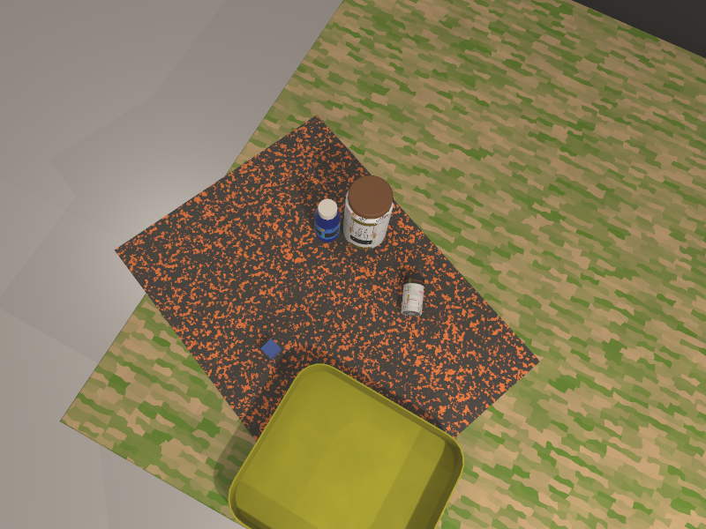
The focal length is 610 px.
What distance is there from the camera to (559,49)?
1.185 m

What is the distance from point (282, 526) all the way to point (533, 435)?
403 mm

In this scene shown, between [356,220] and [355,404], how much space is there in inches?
11.15

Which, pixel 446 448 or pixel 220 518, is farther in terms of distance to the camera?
pixel 220 518

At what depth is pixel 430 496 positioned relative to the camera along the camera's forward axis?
900mm

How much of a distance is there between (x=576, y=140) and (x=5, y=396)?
4.926 ft

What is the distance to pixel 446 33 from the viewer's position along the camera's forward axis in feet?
3.885

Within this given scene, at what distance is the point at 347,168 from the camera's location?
1.075 m

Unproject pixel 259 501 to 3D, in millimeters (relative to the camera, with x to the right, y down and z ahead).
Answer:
(-136, 346, 886)

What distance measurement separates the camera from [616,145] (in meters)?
1.120

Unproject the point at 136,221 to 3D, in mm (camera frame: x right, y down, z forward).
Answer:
(-625, -123, 1748)

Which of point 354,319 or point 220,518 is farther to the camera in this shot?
point 220,518

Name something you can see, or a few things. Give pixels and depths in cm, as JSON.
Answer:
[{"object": "jar", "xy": [367, 212], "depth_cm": 89.7}, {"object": "bottle", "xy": [326, 220], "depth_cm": 95.4}, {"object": "bin", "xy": [345, 462], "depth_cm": 90.9}, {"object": "cube", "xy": [271, 349], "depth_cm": 94.1}]

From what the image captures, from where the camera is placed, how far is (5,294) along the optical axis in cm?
165.9

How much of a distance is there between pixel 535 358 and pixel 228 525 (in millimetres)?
935

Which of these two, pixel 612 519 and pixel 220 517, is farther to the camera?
pixel 220 517

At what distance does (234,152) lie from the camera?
1.838 meters

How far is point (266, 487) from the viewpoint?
2.928 ft
